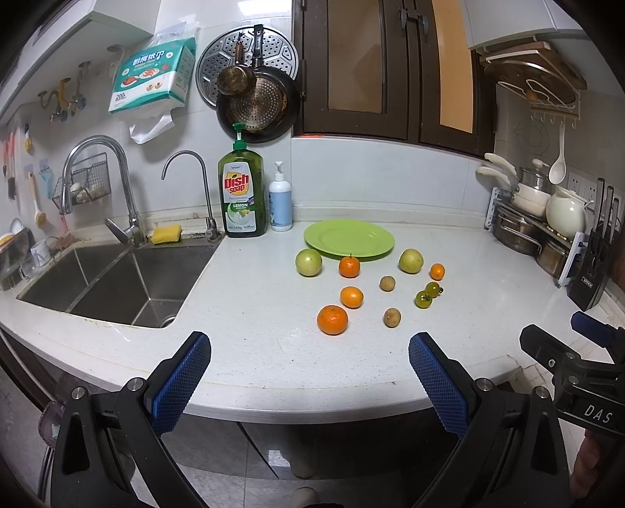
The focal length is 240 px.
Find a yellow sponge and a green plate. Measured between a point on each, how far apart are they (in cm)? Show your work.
Yellow sponge: at (170, 233), depth ≈ 62.4 cm
Green plate: at (337, 237), depth ≈ 59.7 cm
Offset across the image ≈ 48.3 cm
Depth offset = 62.4 − 59.7 = 2.7 cm
Total distance = √(offset across the image² + depth offset²) = √(48.3² + 2.7²) = 48.4 cm
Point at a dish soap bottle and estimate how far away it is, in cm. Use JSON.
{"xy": [241, 187], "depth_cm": 53.9}
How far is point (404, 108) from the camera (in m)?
0.60
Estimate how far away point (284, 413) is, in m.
0.22
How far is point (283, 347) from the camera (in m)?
0.30
